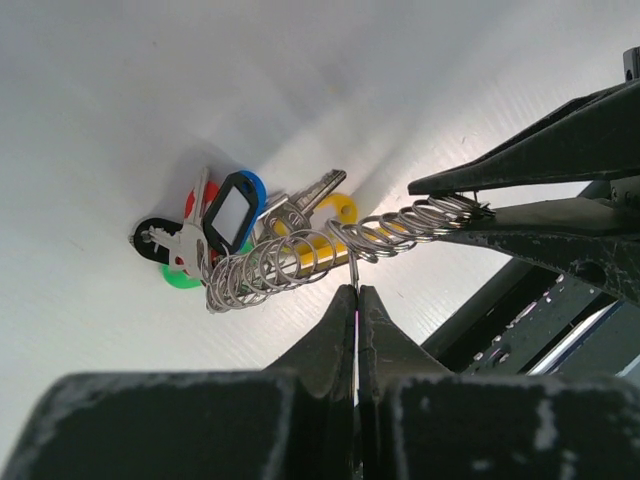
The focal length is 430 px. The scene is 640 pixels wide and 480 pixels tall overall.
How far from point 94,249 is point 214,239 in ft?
0.249

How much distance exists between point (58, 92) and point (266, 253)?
124 millimetres

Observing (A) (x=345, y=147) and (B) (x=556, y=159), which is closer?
(B) (x=556, y=159)

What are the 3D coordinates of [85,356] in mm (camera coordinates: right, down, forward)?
(-125, 63, 243)

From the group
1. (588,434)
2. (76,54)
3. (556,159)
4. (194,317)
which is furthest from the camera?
(194,317)

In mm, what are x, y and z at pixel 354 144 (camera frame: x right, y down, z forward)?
(19, -52, 237)

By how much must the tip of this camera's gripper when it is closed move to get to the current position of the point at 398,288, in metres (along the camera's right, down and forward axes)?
(0.037, 0.012, 0.121)

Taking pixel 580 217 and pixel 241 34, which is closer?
pixel 580 217

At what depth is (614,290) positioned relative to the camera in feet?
0.367

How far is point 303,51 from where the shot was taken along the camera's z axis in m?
0.218

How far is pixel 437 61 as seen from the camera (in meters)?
0.232

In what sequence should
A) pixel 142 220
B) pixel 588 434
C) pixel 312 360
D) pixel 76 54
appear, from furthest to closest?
pixel 142 220 > pixel 76 54 > pixel 312 360 > pixel 588 434

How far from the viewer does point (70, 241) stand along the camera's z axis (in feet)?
0.737

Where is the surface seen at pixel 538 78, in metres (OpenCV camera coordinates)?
(0.131, -0.097, 0.246)

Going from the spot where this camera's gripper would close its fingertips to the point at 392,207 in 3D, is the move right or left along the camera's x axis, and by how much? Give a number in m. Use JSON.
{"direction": "right", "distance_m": 0.030}

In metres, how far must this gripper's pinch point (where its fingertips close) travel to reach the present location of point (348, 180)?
0.108

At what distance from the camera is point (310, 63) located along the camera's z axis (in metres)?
0.221

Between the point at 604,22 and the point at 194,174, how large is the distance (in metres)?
0.255

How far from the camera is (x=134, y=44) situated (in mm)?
204

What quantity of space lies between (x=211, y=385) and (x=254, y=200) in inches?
7.14

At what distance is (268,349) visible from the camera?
0.265m

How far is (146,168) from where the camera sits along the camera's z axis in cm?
22.1

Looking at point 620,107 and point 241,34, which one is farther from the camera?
point 241,34

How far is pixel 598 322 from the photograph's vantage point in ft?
1.015

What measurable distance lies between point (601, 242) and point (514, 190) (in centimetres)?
17.3

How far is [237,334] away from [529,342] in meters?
0.208

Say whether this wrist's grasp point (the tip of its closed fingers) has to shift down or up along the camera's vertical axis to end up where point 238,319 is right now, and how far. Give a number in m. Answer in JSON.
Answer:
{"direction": "down", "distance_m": 0.027}
